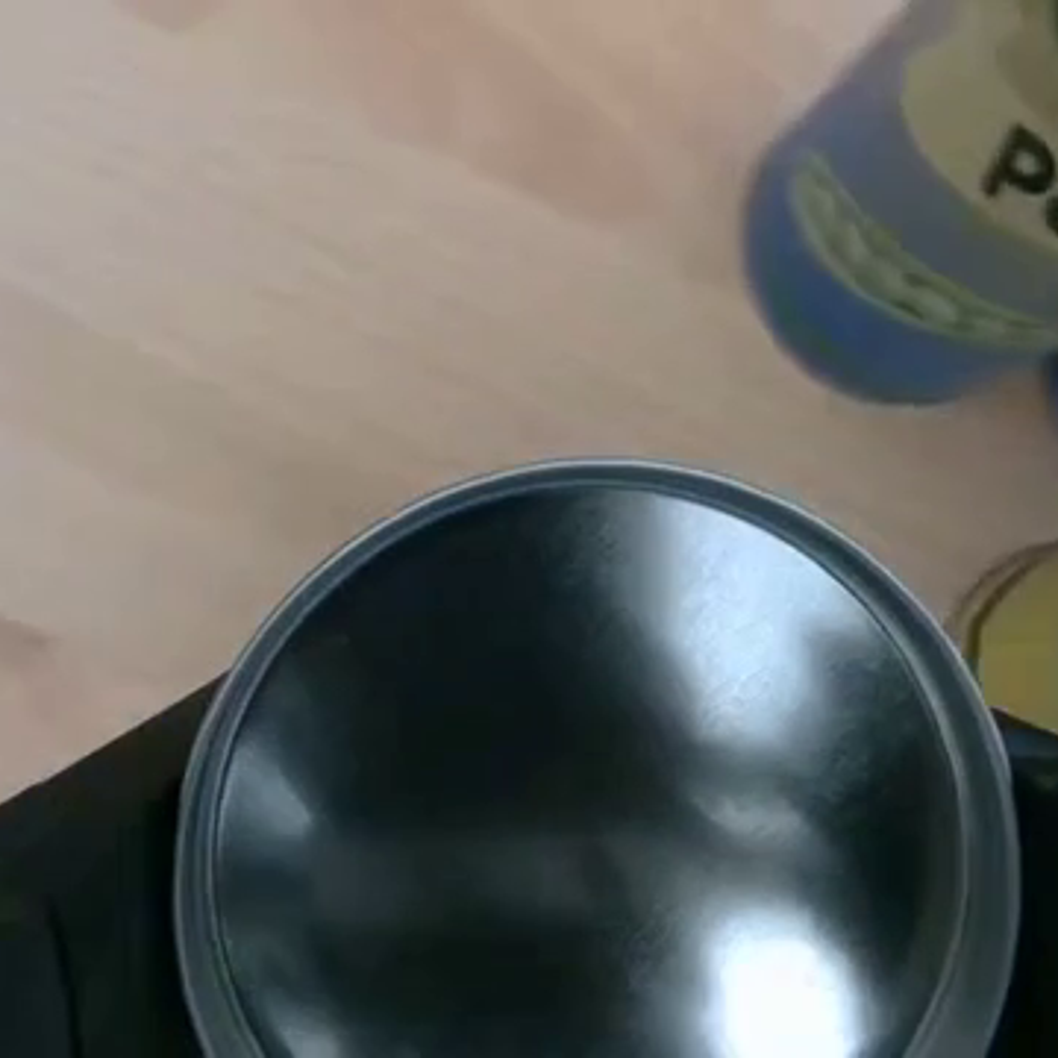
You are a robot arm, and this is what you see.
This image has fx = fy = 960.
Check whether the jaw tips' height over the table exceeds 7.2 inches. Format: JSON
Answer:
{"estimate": false}
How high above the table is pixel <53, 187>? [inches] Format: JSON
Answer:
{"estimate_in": 0.0}
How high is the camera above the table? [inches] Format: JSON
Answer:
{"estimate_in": 7.2}
